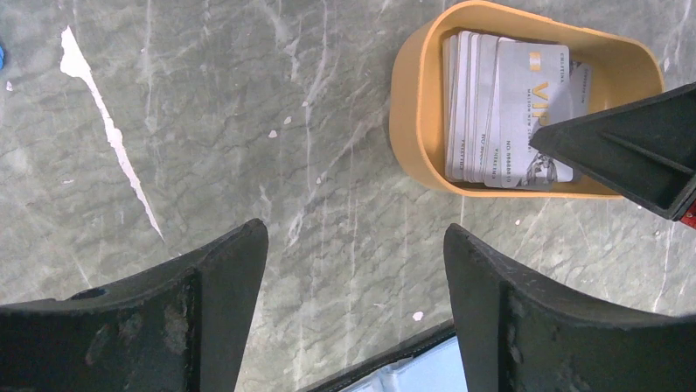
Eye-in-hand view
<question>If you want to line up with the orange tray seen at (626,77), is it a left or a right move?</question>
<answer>right</answer>
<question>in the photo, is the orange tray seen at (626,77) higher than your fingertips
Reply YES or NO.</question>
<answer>YES</answer>
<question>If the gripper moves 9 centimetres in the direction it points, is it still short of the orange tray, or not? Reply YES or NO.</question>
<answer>YES</answer>
